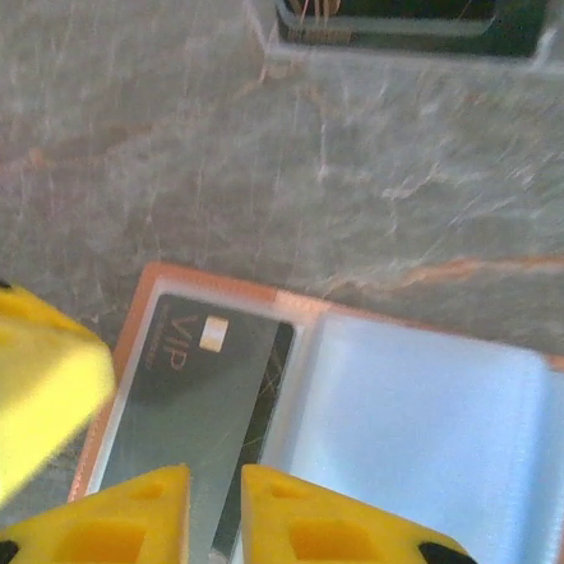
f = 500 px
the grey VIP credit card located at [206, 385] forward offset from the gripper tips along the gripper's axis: 0.073 m
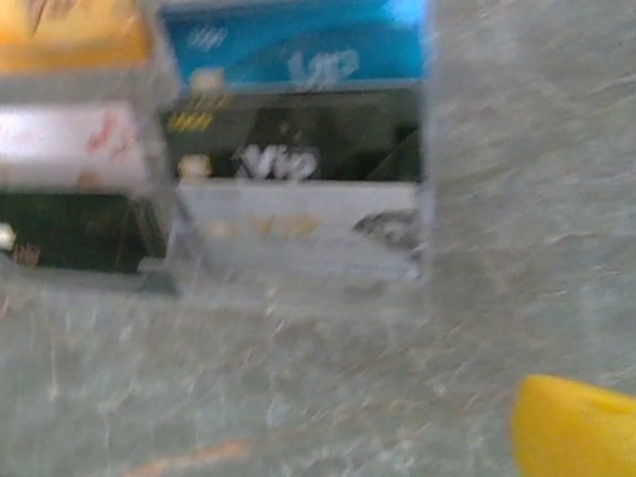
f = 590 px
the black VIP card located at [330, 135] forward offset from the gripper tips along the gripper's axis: 0.120 m
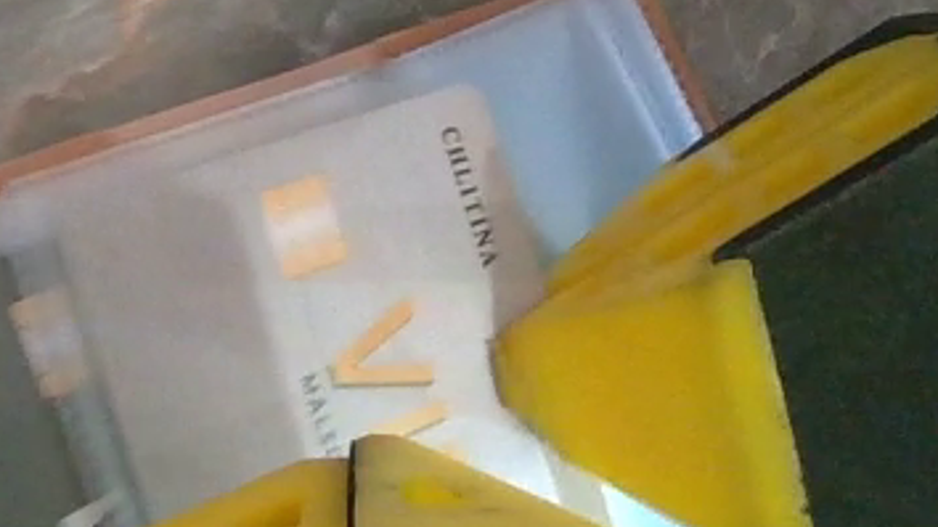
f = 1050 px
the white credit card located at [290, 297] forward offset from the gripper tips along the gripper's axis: 0.026 m
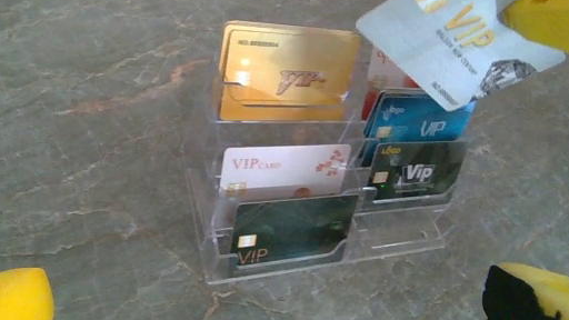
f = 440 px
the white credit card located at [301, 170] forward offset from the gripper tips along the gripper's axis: 0.164 m
